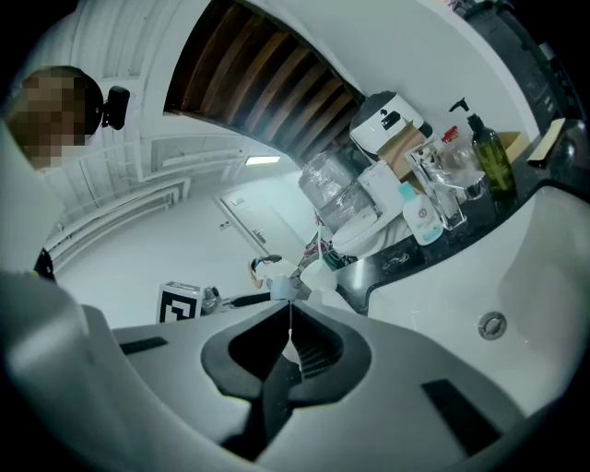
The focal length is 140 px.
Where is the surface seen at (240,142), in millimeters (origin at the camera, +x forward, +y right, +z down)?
(2289, -1007, -1721)

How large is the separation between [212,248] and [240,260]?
0.46 metres

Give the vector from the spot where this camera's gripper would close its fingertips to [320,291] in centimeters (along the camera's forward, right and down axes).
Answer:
(13.8, 5.7, 5.6)

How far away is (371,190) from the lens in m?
0.80

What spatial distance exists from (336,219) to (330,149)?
1.30 m

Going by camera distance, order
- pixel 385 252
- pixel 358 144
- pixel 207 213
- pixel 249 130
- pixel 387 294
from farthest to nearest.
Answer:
pixel 207 213 → pixel 249 130 → pixel 358 144 → pixel 385 252 → pixel 387 294

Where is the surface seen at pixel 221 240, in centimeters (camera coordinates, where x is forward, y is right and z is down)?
(206.8, -113.1, 11.4)

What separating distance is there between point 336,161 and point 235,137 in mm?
1993

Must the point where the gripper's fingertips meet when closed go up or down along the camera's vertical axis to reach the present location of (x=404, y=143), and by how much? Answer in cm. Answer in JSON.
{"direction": "up", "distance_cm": 59.4}

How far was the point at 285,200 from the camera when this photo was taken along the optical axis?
3637 mm

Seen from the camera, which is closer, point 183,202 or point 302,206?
point 183,202

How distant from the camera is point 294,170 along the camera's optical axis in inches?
197.11

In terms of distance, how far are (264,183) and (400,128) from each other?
3.20 m

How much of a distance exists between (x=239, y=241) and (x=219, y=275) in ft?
2.18

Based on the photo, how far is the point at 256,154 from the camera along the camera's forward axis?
3.00 metres

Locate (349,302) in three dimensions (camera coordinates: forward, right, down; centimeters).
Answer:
(27.9, 12.6, 15.5)

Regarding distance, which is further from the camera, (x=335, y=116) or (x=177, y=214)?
(x=177, y=214)

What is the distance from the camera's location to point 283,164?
15.345 feet

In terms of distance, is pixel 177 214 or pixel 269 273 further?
pixel 177 214

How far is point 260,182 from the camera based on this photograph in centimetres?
340.8

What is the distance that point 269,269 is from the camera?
1.50 metres

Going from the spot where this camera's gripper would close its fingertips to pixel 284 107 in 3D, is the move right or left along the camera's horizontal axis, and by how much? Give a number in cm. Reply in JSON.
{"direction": "left", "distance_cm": 9.8}

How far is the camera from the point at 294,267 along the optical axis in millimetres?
1520

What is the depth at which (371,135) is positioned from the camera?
0.86 m

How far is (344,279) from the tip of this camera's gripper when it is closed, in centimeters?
30.2

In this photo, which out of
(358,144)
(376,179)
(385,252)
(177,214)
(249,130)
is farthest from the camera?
(177,214)

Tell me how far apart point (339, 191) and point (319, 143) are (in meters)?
1.25
